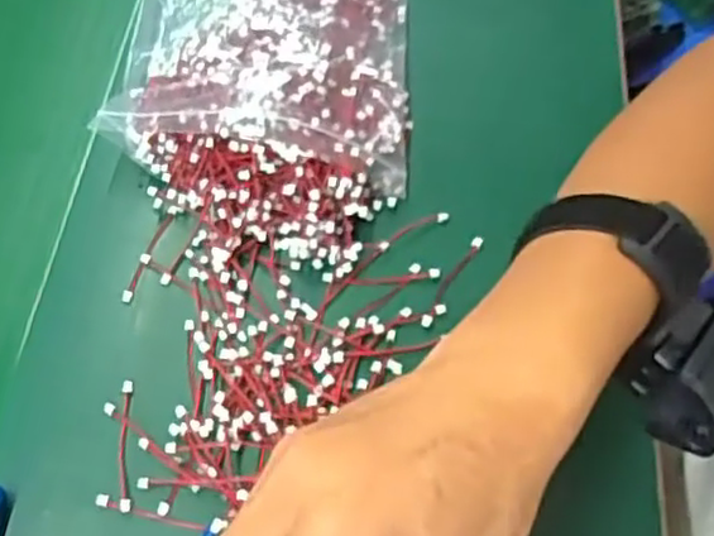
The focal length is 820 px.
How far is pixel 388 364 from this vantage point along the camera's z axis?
39.4 cm

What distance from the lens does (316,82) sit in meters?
0.422

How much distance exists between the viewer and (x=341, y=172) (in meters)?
0.414

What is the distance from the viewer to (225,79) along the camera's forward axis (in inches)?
16.80

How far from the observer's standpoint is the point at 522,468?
0.266m

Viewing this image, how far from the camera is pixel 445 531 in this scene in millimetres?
247

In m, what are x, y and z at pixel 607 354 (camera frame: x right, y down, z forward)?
(0.081, 0.027, 0.287)

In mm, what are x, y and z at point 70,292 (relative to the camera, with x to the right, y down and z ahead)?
(-146, 12, 407)

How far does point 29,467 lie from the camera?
370mm

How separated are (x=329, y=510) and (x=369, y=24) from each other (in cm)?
32.7

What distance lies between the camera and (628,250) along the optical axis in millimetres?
311

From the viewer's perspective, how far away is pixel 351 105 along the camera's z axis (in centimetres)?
43.0

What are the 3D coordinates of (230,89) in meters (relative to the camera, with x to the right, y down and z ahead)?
(-0.068, -0.095, 0.424)
